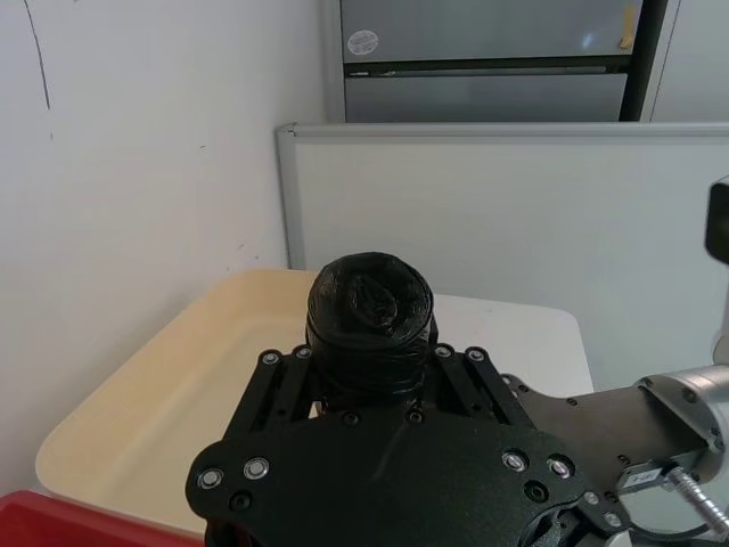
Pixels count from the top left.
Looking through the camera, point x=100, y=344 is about 45.0 centimeters away.
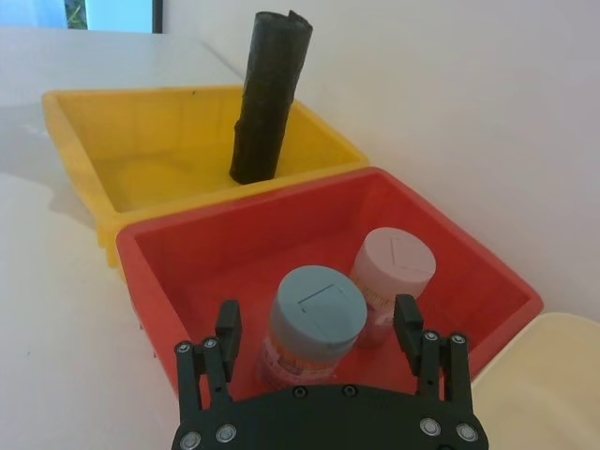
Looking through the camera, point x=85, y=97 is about 31.0 centimeters away.
